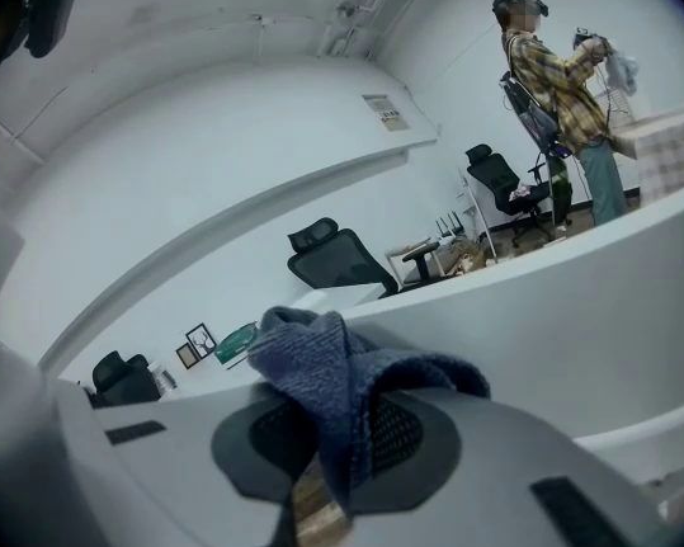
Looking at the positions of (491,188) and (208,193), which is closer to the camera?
(208,193)

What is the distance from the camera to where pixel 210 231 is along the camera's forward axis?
1.155 m

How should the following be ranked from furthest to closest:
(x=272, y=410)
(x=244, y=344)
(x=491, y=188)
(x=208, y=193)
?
1. (x=491, y=188)
2. (x=208, y=193)
3. (x=244, y=344)
4. (x=272, y=410)

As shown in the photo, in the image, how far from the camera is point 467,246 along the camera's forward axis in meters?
1.627

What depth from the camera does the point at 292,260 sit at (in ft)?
3.610

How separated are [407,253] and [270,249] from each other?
0.909 meters

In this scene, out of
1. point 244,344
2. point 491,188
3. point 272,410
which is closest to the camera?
point 272,410

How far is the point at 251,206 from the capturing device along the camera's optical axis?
4.139ft

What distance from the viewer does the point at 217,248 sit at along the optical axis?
3.850ft

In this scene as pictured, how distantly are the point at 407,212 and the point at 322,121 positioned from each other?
3.762 ft

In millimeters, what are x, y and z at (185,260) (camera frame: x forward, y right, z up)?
(1090, -1043, 91)

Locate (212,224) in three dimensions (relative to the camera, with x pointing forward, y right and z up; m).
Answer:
(1.121, -0.852, 0.330)

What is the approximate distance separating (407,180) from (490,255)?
110.8 centimetres

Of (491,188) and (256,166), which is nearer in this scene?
(256,166)

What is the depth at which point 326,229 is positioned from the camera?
1243 millimetres

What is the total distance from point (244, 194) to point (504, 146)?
8.331ft

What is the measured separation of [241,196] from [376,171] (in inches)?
48.41

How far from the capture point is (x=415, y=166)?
1895mm

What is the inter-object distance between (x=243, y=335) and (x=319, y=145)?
1.479 m

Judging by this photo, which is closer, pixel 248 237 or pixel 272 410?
pixel 272 410

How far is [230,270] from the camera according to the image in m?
1.194

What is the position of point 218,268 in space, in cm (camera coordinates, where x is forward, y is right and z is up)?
(116.9, -82.3, 3.8)

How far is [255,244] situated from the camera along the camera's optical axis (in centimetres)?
127.0
